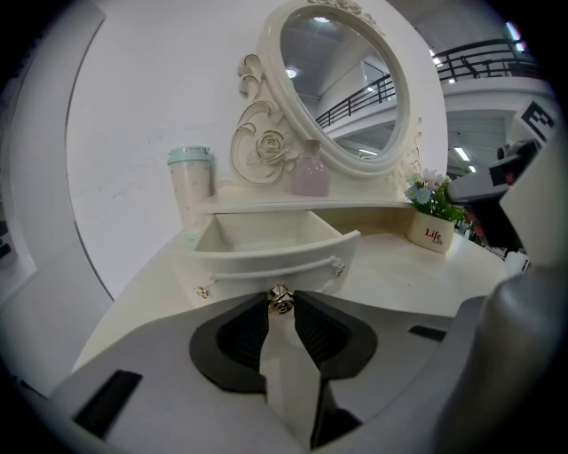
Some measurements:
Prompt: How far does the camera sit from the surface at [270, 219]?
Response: 19.3 cm

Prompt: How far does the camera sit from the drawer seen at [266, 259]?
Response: 10.2 cm

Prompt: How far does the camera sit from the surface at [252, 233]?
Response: 20.1 cm

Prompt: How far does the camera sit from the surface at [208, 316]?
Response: 6.5 cm

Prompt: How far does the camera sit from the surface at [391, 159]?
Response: 31.8 cm

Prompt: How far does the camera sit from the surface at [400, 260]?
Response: 19.9 cm

